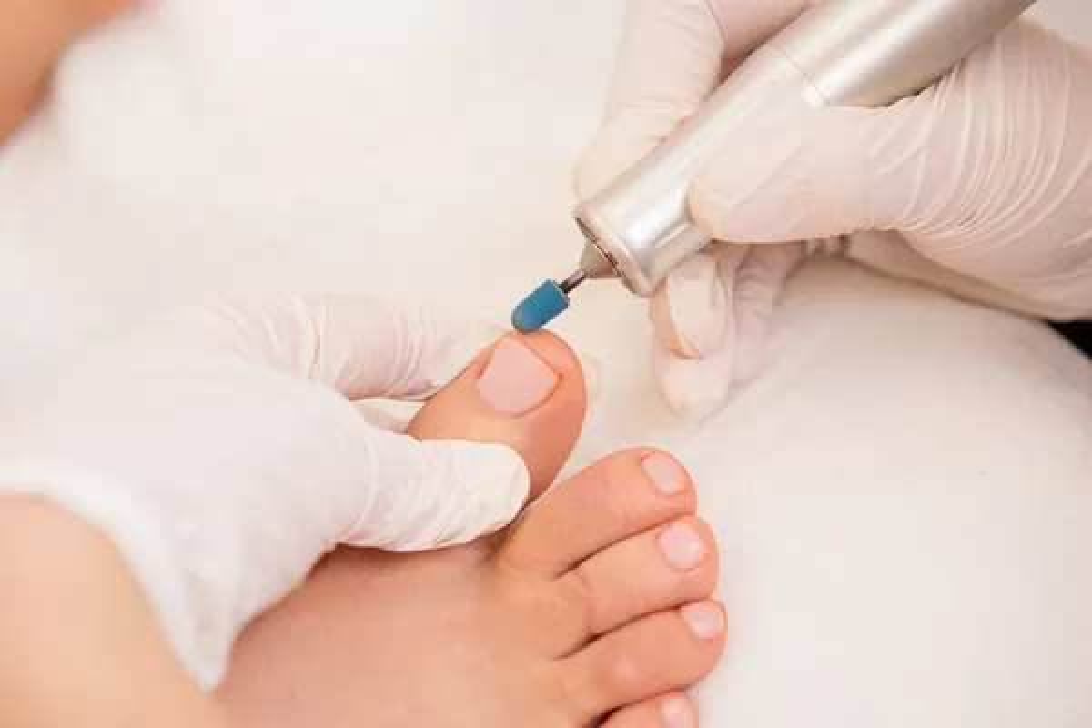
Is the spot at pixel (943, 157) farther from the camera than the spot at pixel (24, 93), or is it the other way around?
the spot at pixel (24, 93)

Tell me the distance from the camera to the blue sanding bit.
28.1 centimeters

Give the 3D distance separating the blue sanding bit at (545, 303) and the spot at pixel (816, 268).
6.9 centimeters

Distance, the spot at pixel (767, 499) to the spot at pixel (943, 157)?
6.3 centimeters

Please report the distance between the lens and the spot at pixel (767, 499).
28.6 centimeters

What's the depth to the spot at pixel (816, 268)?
32.6 centimeters

